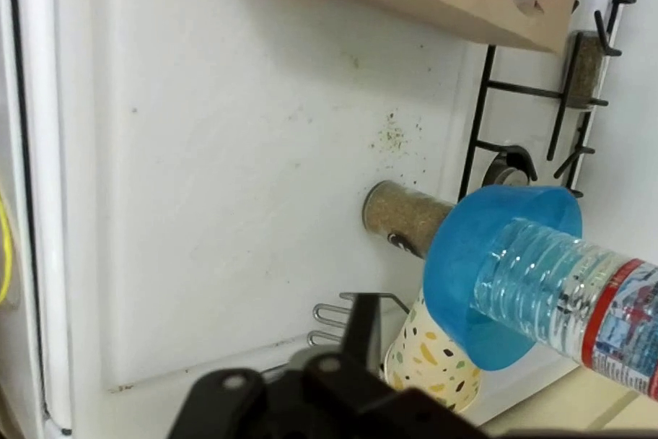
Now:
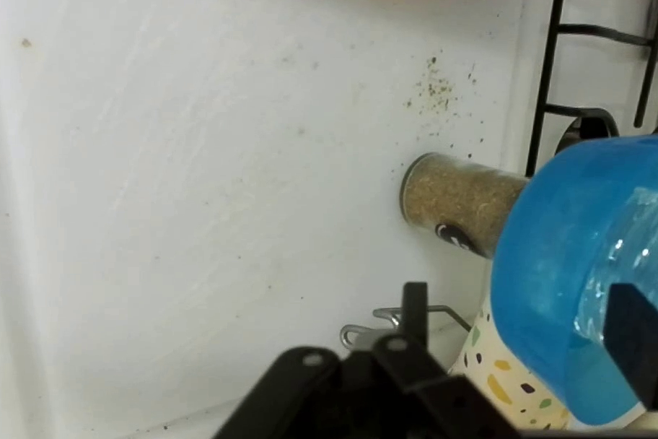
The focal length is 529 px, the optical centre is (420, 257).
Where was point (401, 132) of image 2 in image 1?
[366, 165]
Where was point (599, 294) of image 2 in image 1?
[489, 285]
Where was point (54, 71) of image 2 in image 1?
[148, 127]
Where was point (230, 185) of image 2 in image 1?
[247, 201]
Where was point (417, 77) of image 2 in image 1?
[379, 127]
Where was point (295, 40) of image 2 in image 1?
[298, 104]
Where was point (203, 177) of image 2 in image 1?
[230, 196]
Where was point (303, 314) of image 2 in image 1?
[288, 294]
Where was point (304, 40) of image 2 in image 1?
[304, 104]
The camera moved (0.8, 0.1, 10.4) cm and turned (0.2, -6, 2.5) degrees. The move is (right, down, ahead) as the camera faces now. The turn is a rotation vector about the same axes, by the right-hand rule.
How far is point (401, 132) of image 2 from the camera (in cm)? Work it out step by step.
Same point in image 1: (366, 165)
Lens distortion: small
Without the rotation = (366, 165) rotated by (-0.2, 6, -2.5) degrees = (418, 169)
Parallax in y = 169 - 132 = 37 px
Pixels from centre = 169 - 257 = -88 px
Depth = (focal length * move down - pixels from centre * move ahead) / parallax = (529 * 0.1 - (-88) * 10.4) / 37 = (52.9 - (-915.2)) / 37 = 968.1 / 37 = 26.2 cm
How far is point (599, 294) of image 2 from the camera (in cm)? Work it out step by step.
Same point in image 1: (489, 285)
Lens distortion: small
Without the rotation = (489, 285) rotated by (-0.2, 6, -2.5) degrees = (548, 283)
Parallax in x = 548 - 599 = -51 px
Pixels from centre = 548 - 420 = 128 px
Depth = (focal length * move right - pixels from centre * move ahead) / parallax = (529 * 0.8 - 128 * 10.4) / (-51) = (423.2 - 1331.2) / (-51) = -908 / (-51) = 17.8 cm
